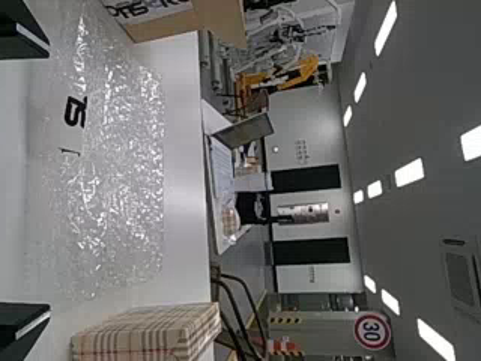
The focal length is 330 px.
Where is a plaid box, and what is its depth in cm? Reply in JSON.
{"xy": [166, 333], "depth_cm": 24.9}
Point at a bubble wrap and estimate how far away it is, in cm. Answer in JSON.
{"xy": [116, 157], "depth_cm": 36.6}
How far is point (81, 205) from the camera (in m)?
0.302
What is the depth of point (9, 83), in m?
0.244
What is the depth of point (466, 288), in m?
3.490
